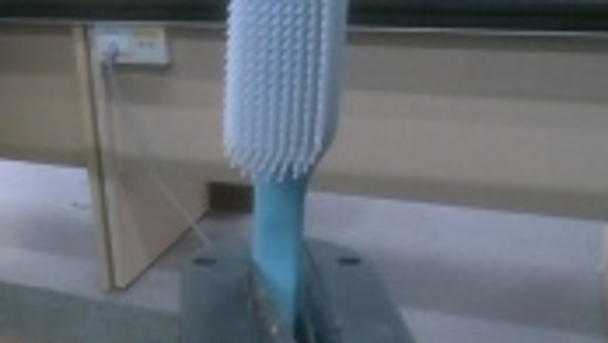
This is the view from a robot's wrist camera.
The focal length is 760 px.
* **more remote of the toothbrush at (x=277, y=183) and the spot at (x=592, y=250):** the spot at (x=592, y=250)
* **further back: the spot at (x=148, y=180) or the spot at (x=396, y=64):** the spot at (x=148, y=180)
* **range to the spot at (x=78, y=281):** 6 feet
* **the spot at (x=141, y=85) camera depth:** 6 feet
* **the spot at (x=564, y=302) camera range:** 6 feet
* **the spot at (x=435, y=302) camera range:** 6 feet
